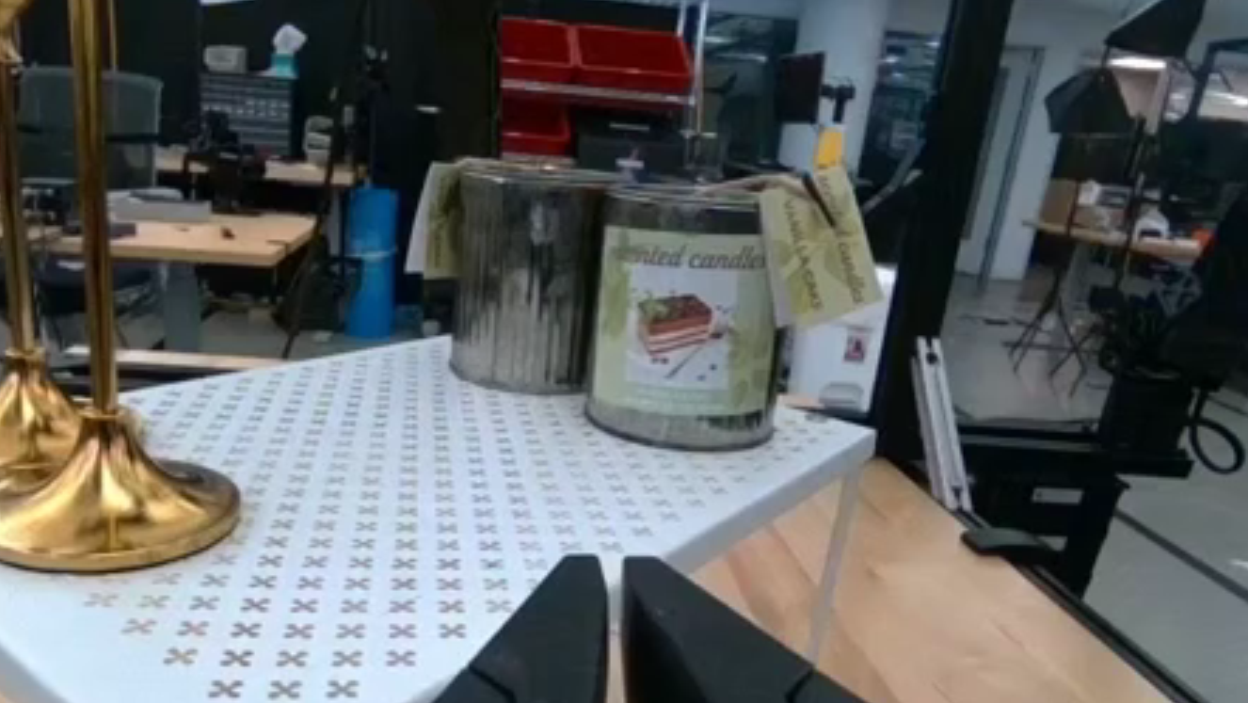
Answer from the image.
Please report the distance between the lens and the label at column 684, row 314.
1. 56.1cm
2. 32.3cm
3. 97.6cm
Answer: 2. 32.3cm
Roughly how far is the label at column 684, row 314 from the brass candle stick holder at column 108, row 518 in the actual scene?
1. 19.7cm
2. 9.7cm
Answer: 1. 19.7cm
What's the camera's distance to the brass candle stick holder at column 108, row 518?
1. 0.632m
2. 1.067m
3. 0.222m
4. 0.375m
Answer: 3. 0.222m
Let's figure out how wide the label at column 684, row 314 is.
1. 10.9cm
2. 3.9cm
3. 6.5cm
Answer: 3. 6.5cm
